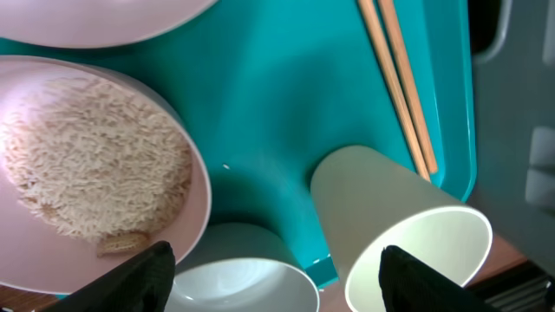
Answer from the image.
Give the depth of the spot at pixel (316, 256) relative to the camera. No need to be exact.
240 millimeters from the camera.
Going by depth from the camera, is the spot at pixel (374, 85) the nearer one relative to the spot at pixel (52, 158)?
no
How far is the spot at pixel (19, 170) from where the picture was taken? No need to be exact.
I'd say 142 millimeters.
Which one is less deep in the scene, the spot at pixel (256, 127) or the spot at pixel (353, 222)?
The spot at pixel (353, 222) is closest.
